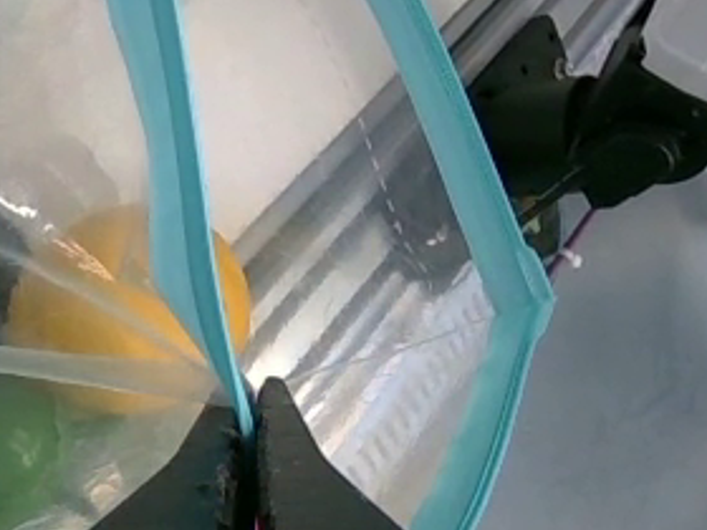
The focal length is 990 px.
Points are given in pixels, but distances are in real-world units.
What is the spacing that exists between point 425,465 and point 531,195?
0.514 feet

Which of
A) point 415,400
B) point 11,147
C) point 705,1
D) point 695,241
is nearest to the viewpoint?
point 11,147

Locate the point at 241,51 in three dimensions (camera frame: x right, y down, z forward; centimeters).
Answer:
(-5.1, -9.5, 43.8)

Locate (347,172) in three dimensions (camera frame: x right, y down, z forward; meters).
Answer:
(-0.004, -0.045, 0.489)

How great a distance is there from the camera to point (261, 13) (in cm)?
44.7

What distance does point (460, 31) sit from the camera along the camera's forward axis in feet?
1.87

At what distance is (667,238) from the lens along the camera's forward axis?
29.85 inches

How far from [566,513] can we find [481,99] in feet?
0.89

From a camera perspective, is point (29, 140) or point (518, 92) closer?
point (29, 140)

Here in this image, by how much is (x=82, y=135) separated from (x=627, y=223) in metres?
0.45

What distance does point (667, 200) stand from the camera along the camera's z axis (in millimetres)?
759

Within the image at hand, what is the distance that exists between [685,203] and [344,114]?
15.33 inches

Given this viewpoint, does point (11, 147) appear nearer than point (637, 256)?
Yes

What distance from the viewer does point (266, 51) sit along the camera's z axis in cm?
45.0

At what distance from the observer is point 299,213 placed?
18.23 inches

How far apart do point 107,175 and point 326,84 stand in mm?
151

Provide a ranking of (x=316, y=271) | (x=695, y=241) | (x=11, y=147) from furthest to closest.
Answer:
1. (x=695, y=241)
2. (x=316, y=271)
3. (x=11, y=147)

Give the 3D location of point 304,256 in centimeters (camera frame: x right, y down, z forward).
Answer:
(-2.4, -0.4, 46.5)

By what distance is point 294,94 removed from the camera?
464 millimetres

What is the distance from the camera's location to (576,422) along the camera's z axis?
652mm

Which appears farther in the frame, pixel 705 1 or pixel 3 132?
pixel 705 1

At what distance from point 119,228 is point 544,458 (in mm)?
361

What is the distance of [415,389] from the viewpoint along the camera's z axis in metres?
0.52
